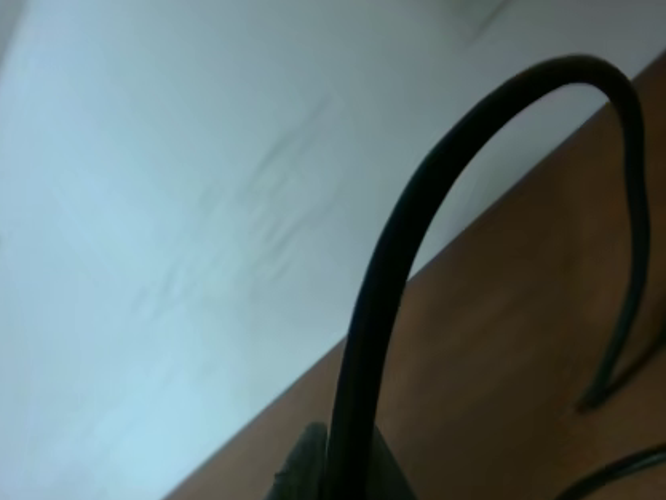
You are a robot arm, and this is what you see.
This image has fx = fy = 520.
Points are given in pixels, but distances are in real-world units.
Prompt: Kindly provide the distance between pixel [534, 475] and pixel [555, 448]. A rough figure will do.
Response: 0.02 meters.

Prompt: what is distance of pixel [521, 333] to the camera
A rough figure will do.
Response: 0.38 meters.

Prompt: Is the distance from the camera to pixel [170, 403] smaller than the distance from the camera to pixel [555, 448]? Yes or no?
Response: No.

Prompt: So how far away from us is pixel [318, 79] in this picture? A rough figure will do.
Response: 0.37 meters.

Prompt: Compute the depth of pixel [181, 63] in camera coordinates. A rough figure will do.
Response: 0.35 meters.

